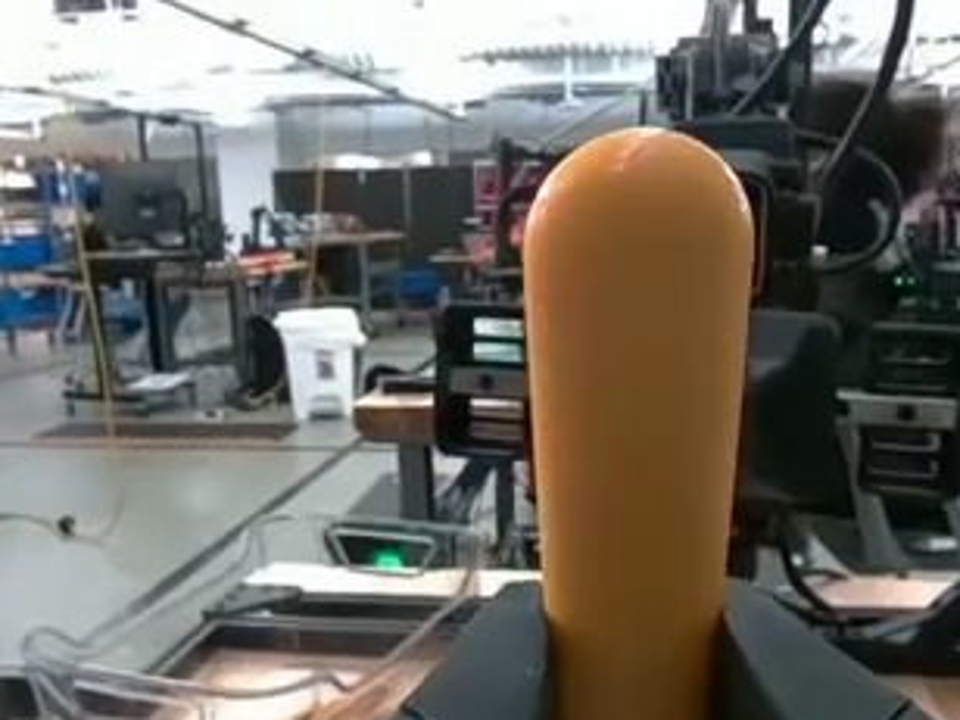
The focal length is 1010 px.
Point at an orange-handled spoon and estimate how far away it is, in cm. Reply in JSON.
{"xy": [634, 515], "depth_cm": 8.7}
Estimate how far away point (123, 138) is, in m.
5.438
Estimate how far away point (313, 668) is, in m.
0.717
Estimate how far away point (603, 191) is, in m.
0.077
